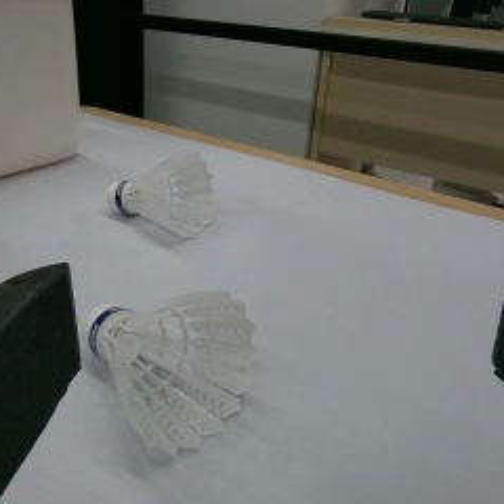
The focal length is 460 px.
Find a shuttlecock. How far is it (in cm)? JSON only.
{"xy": [185, 387], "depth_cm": 20.3}
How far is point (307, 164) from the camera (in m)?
0.53
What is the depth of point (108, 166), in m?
0.45
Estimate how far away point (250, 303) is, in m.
0.26
